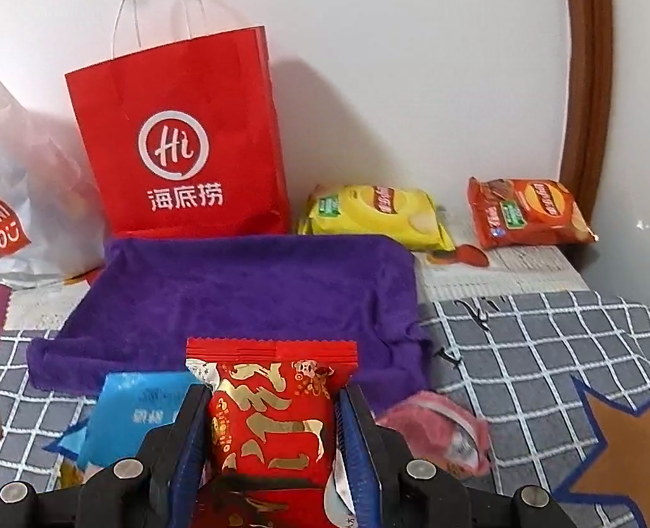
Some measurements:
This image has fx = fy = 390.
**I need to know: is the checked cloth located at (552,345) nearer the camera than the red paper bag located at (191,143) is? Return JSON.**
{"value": true}

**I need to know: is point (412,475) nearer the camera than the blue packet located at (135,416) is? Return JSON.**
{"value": true}

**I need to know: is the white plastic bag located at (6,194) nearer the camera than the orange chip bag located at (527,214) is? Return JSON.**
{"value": true}

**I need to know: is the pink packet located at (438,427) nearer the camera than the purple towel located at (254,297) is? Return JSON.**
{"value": true}

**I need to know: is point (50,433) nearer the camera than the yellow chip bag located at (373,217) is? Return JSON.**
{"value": true}

